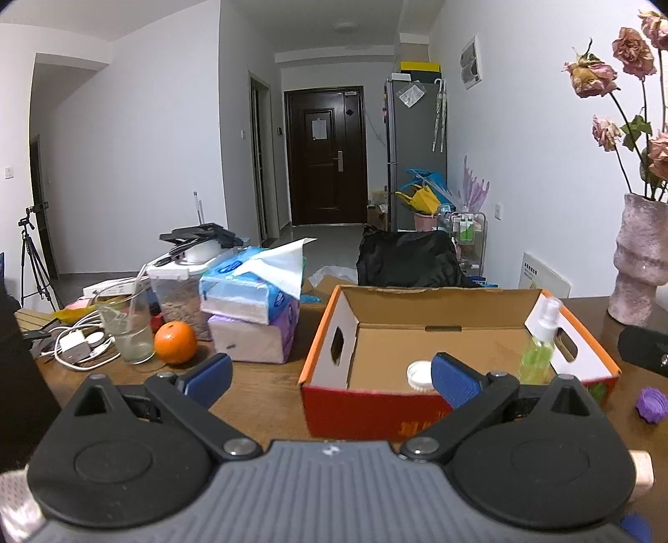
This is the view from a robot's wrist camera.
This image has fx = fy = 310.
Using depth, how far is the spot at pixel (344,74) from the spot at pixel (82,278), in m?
About 4.41 m
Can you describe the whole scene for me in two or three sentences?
A black robotic gripper with blue pads reaches over a wooden table holding an open box, tissue packs, an orange fruit, a glass, white cables and a vase of pink flowers. Behind the table is a white-walled room with a tripod on the left and a grey fridge near a dark brown door.
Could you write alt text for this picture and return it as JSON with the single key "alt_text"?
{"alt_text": "A black gripper over a cluttered wooden table in a white-walled home, with a dark door in the background."}
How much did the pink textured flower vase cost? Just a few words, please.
Can't tell from the photo.
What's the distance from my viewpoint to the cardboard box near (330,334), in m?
About 0.35 m
